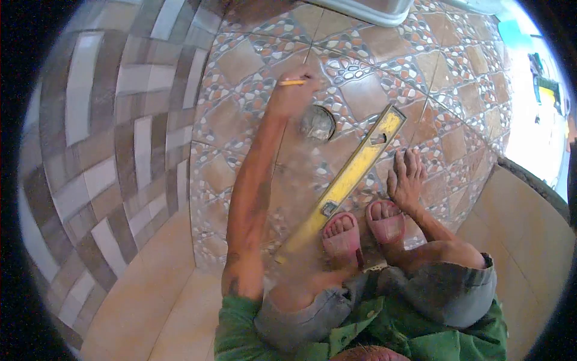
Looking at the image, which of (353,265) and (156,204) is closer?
(156,204)

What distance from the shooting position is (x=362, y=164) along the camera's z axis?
41.8cm

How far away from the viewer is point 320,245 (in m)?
0.546

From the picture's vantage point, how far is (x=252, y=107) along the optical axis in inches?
15.56

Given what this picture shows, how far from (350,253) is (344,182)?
0.242 m

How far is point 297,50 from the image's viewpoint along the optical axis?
0.328 m

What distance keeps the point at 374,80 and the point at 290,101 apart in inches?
8.18

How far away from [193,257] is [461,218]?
43.20 inches

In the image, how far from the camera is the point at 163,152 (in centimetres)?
32.9

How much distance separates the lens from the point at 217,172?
47.8 cm

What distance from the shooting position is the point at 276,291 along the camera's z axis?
64.6cm

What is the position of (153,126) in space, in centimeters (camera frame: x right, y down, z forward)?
(-28.9, -11.2, 26.6)

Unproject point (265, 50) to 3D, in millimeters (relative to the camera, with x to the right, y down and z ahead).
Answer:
(-76, -294, 331)

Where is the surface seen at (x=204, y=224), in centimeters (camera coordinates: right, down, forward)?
(-32.7, 14.2, 56.7)

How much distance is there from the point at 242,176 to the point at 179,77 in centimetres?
26.3

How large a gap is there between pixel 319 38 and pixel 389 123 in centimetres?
24.8

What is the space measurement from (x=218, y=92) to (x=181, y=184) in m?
0.275

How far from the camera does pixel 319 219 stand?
50.8 centimetres

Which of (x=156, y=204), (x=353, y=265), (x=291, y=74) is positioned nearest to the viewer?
(x=291, y=74)

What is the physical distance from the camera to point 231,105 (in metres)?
0.396

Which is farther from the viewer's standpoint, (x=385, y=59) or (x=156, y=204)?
(x=156, y=204)

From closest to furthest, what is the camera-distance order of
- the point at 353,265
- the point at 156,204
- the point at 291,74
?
the point at 291,74 → the point at 156,204 → the point at 353,265
